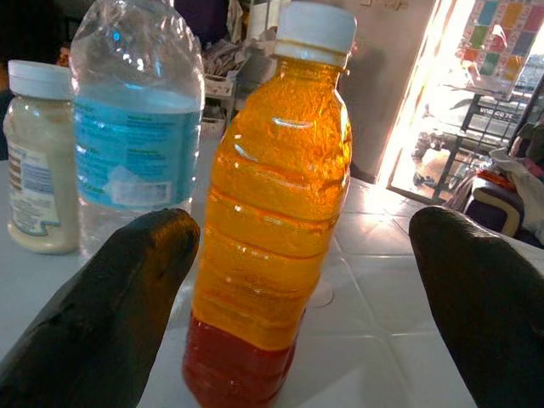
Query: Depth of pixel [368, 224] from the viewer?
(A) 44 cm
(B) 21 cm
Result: A
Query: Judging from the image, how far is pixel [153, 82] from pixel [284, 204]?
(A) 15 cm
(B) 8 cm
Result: B
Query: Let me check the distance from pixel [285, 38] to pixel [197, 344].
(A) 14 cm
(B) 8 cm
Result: A
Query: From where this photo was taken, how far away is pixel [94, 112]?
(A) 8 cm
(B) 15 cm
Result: B
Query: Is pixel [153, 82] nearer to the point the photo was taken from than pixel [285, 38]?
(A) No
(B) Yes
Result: A
